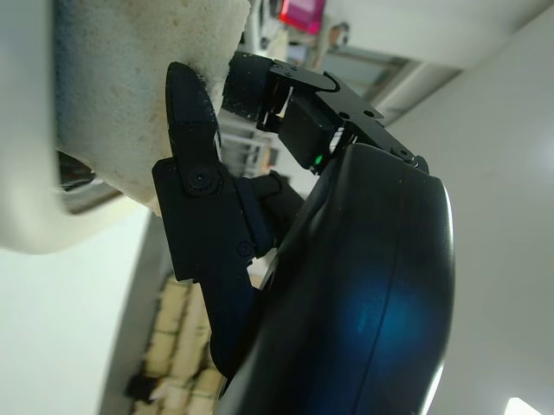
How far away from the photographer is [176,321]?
2.985 m

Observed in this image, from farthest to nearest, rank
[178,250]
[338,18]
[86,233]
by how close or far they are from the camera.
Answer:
[338,18]
[86,233]
[178,250]

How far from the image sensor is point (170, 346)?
2944 millimetres

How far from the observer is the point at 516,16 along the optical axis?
1947 millimetres

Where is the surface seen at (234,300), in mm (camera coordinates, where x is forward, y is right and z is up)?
(69, -9, -26)

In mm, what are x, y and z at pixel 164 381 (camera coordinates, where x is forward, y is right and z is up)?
(2904, -1154, -2013)

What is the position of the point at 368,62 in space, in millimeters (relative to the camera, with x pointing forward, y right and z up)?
(3264, 1269, 1769)

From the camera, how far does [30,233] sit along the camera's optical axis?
9.4cm

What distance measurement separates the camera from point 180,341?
297.5 centimetres

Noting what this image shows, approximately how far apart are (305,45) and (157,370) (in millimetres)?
3658

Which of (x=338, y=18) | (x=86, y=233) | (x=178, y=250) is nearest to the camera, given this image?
(x=178, y=250)

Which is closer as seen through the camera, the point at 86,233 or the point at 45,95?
the point at 45,95

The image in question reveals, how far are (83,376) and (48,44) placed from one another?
60.5 cm

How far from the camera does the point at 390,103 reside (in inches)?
138.61

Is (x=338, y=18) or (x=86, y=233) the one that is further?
(x=338, y=18)

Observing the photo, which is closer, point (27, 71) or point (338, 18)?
point (27, 71)

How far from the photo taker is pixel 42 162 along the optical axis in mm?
88

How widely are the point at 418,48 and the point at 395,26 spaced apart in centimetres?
36.1

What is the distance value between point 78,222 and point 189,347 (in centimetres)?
343.1

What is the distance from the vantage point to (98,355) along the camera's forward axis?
51.0 centimetres

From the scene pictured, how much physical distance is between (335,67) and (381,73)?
601 millimetres

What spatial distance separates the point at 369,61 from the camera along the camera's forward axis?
3260 mm

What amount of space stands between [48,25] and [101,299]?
0.502 metres
